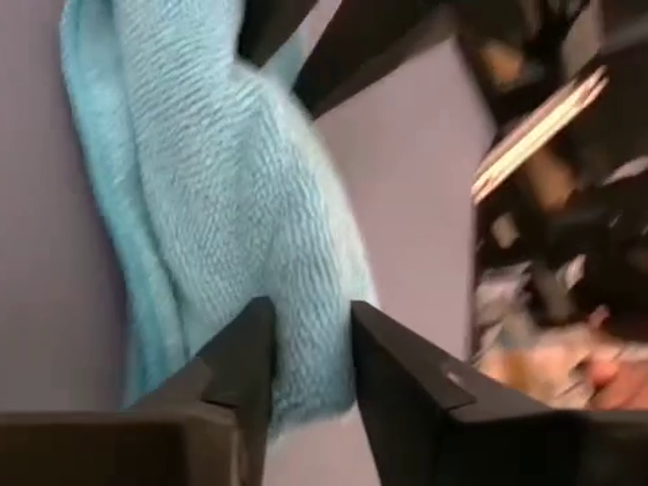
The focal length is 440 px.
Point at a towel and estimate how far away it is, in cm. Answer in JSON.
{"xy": [219, 191], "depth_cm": 10.4}
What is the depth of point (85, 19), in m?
0.10
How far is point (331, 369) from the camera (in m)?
0.09
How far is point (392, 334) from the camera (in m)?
0.08
